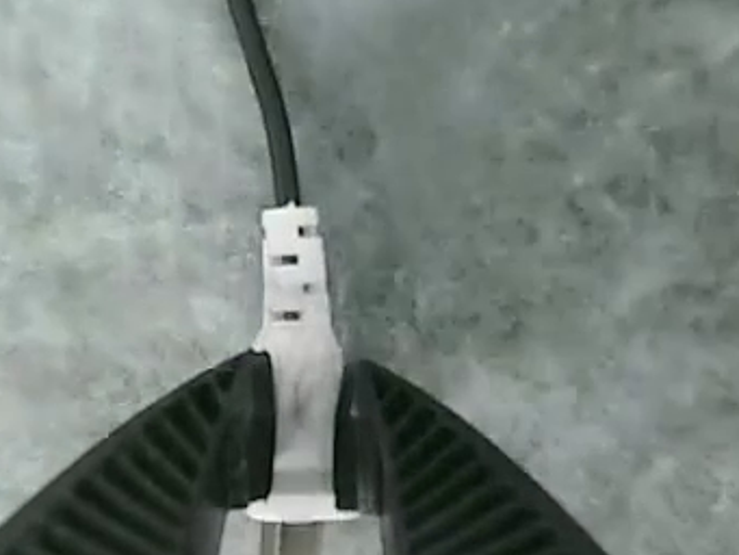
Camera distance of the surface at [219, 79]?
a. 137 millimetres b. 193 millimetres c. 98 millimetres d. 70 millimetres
a.
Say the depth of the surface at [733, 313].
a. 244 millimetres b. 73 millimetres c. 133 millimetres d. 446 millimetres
c.
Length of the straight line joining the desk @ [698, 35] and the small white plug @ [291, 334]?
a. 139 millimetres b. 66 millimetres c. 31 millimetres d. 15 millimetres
b.
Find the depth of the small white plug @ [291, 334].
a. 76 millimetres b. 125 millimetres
b.
